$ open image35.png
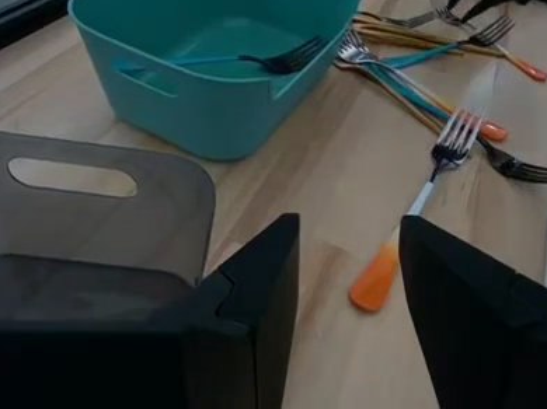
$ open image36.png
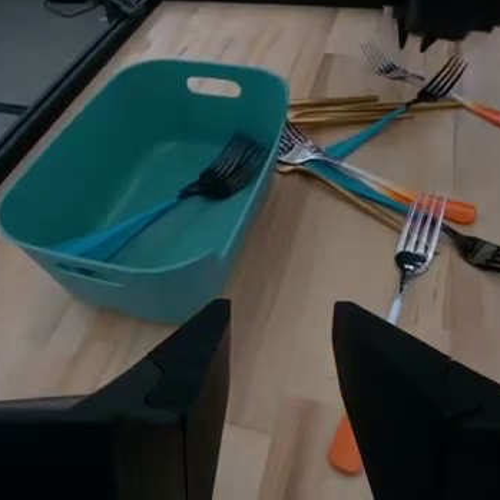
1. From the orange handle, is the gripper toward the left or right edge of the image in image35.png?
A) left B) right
A
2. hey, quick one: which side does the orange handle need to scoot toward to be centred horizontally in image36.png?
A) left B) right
A
